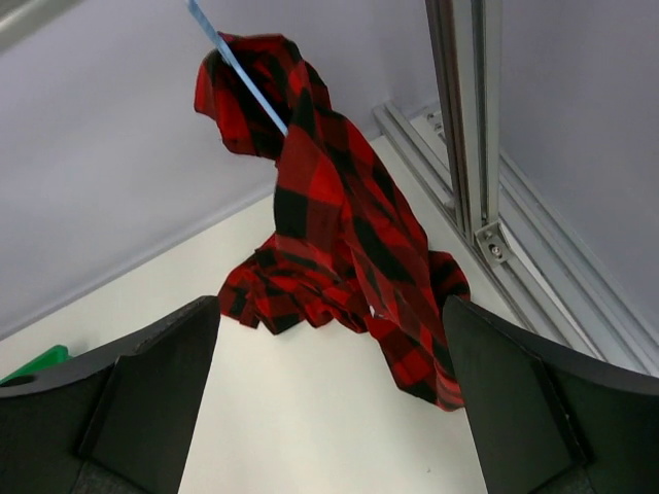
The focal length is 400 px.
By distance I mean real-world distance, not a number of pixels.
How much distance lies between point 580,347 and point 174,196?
66.1cm

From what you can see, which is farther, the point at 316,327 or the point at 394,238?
the point at 316,327

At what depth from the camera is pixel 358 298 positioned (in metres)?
0.558

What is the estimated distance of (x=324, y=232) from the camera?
0.242 metres

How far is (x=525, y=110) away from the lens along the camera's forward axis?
0.520 meters

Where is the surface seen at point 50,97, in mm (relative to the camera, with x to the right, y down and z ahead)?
(-371, -203, 523)

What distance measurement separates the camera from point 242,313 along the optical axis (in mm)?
658

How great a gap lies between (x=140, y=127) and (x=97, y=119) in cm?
5.6

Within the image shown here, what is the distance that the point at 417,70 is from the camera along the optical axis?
684 mm

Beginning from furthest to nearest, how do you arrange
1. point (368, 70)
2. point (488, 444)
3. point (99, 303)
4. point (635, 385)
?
point (99, 303), point (368, 70), point (488, 444), point (635, 385)

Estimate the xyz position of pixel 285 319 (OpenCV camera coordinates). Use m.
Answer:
(-0.073, 0.104, 0.616)

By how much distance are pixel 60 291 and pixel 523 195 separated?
2.919ft

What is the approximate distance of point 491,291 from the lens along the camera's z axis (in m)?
0.547

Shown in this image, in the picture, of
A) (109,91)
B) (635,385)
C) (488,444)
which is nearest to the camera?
(635,385)

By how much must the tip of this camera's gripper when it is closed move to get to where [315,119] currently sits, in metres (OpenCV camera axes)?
(-0.009, -0.099, 0.095)

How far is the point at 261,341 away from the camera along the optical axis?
630mm

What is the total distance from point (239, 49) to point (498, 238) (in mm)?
381

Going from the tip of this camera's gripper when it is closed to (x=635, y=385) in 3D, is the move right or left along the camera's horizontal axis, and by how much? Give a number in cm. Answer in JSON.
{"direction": "right", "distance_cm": 5.4}

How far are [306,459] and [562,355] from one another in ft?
1.678

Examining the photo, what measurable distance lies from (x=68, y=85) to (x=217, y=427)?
511 mm

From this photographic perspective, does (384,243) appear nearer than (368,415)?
Yes

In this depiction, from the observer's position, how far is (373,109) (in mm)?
719

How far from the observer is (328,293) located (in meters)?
0.571

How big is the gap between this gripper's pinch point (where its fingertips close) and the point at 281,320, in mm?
480

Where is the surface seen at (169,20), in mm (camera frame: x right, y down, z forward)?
(-205, -289, 498)

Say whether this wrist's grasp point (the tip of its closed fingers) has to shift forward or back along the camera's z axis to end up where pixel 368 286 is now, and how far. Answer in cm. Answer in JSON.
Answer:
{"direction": "forward", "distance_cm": 9.9}
